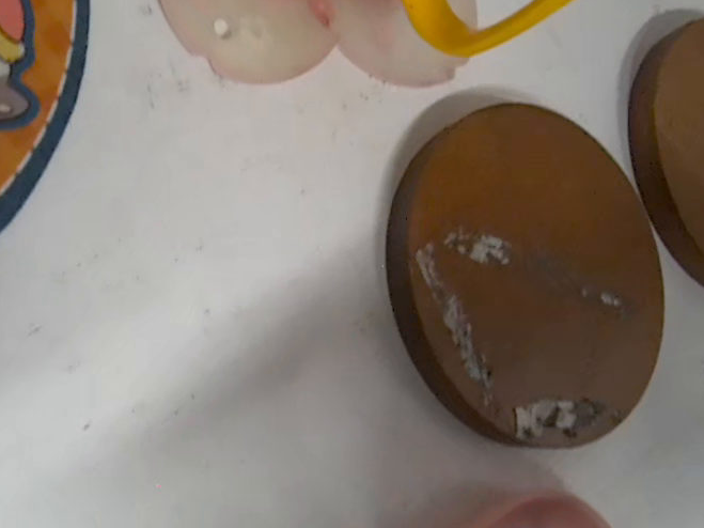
In this picture, how far from the camera is the spot at pixel (71, 295) (millimetres)? Digits only.
181
Give me the depth of the spot at pixel (346, 524). Answer in millimetres. Digits only.
215
When you look at this picture and think about how far things are from the camera, which would you say is nearer, the spot at pixel (432, 172) or the spot at pixel (669, 82)?
spot at pixel (432, 172)
Now determine: the spot at pixel (170, 55) or the spot at pixel (615, 138), which is farther from the camera?
spot at pixel (615, 138)
i need the depth for the spot at pixel (122, 247)
Answer in millimetres. Digits only.
192
Tell me how far it is between the spot at pixel (346, 524) and the spot at pixel (615, 138). Answer in millimetres. Digits only.
181
Distance between the spot at pixel (170, 55) and the spot at pixel (122, 247) please
Answer in millimetres. Digits only.
58
